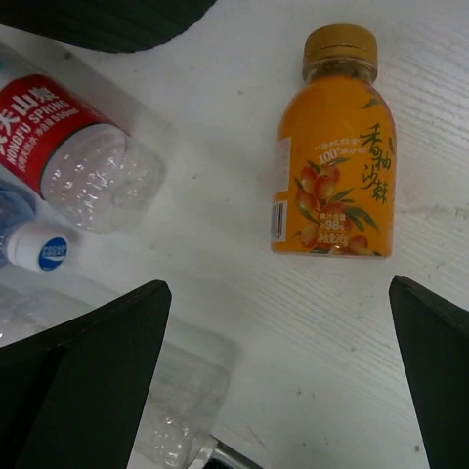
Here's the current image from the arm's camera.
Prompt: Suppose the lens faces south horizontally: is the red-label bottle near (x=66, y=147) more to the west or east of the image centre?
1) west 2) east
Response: 2) east

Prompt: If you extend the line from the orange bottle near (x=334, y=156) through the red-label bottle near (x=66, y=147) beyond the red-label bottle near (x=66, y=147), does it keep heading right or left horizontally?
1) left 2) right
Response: 1) left

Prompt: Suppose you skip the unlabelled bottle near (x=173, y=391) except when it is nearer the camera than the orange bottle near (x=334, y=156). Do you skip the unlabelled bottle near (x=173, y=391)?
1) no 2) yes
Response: 2) yes

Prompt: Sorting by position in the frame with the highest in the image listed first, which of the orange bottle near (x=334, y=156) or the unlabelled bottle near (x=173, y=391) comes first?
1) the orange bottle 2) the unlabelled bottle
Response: 1) the orange bottle

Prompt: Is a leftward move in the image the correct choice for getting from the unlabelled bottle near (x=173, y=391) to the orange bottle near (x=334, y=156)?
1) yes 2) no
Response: 2) no

